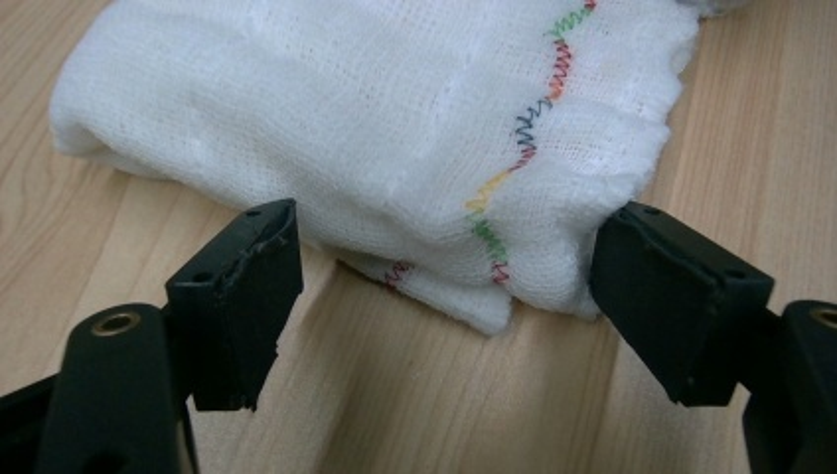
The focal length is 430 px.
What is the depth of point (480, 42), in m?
0.106
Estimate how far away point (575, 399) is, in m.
0.098
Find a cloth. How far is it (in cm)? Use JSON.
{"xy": [451, 123], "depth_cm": 9.6}
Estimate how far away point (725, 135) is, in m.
0.122
